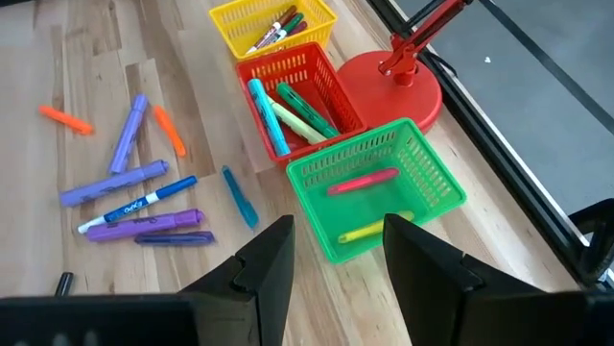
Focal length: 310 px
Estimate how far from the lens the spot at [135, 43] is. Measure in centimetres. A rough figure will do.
49 cm

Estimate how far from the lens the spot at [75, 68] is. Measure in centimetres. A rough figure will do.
46 cm

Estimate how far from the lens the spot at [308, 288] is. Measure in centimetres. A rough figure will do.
32 cm

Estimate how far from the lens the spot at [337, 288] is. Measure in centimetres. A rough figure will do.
32 cm

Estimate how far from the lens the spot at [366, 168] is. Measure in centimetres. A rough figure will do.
38 cm

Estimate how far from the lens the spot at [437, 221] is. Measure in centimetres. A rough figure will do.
35 cm

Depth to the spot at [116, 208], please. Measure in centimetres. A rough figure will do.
36 cm

